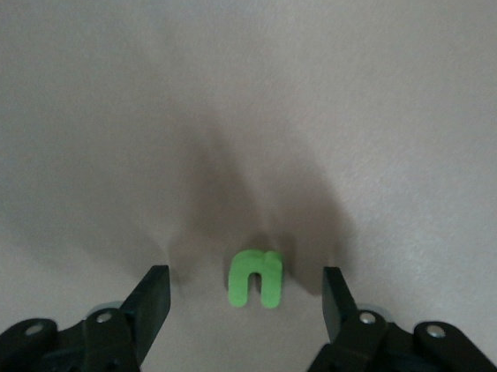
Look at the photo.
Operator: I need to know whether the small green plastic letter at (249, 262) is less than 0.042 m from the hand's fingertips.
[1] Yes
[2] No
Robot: 1
